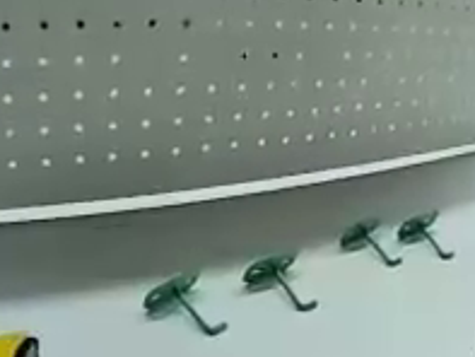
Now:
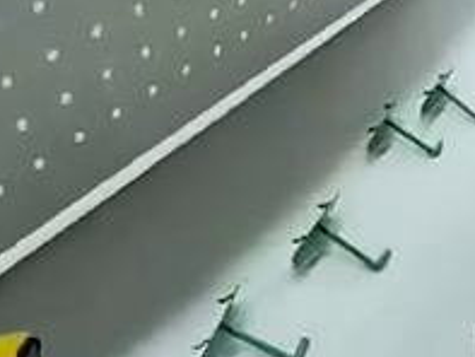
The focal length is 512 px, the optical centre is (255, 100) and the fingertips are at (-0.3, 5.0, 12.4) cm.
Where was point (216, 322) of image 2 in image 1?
[171, 293]
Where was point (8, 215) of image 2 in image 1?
[47, 182]
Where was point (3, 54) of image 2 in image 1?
[83, 77]
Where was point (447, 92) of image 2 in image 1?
[425, 231]
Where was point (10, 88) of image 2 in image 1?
[79, 101]
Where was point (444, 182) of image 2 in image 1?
[389, 282]
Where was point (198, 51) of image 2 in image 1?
[219, 139]
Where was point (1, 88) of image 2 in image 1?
[73, 97]
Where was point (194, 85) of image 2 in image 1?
[208, 162]
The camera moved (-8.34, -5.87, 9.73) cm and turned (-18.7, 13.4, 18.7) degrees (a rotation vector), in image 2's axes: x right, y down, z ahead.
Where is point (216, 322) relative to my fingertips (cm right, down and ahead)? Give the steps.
Match in image 1: (171, 293)
Lens distortion: significant, but it mostly cancels in the depth
Without the rotation = (171, 293) rotated by (18.7, -13.4, -18.7) degrees = (93, 160)
Disparity in y = 160 - 322 = -162 px
Pixels from centre = 160 - 100 = 60 px
Depth = (focal length × move down - pixels from centre × move ahead) / disparity = (512 × (-5.87) - 60 × 9.73) / (-162) = (-3005.44 - 583.8) / (-162) = -3589.24 / (-162) = 22.2 cm
Right of the camera ≈ -1.8 cm
Down from the camera ≈ 10.3 cm
Offset = (right, down, depth) - fingertips = (-1.8, 10.3, 22.2) - (-0.3, 5.0, 12.4) = (-1.5, 5.3, 9.8) cm
Is that point where the fingertips would close? no
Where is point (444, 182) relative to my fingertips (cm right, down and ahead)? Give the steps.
Match in image 1: (389, 282)
Lens distortion: significant, but it mostly cancels in the depth
Without the rotation = (389, 282) rotated by (18.7, -13.4, -18.7) degrees = (285, 78)
Disparity in x = 285 - 444 = -159 px
Pixels from centre = 285 - 255 = 30 px
Depth = (focal length × move right - pixels from centre × move ahead) / disparity = (512 × (-8.34) - 30 × 9.73) / (-159) = (-4270.08 - 291.9) / (-159) = -4561.98 / (-159) = 28.7 cm
Right of the camera ≈ 11.3 cm
Down from the camera ≈ 4.9 cm
Offset = (right, down, depth) - fingertips = (11.3, 4.9, 28.7) - (-0.3, 5.0, 12.4) = (11.6, -0.1, 16.3) cm
Is that point where the fingertips would close? no
